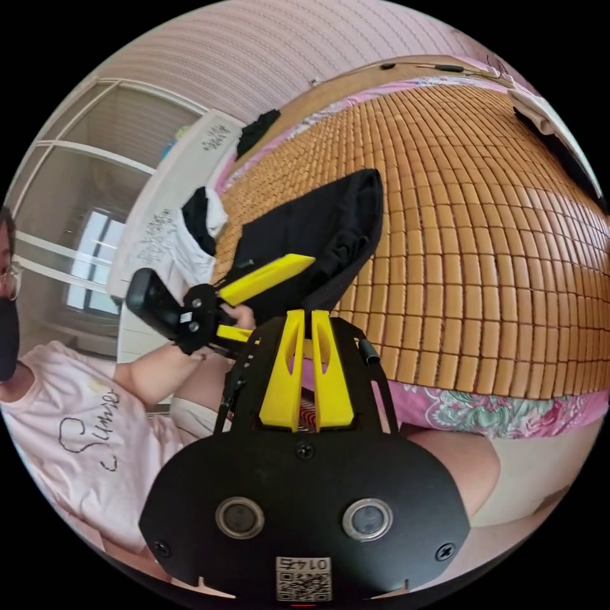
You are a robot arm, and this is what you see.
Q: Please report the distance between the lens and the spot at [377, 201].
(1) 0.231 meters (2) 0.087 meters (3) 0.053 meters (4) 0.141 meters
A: 1
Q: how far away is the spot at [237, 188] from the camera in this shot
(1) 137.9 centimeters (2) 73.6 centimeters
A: 2
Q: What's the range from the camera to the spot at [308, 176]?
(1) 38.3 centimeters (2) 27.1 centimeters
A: 1
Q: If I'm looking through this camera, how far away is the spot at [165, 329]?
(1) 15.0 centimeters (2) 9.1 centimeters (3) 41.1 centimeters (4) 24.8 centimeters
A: 1
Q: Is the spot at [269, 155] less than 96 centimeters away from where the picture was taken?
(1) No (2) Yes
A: 2
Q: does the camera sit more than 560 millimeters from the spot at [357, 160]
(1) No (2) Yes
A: 1
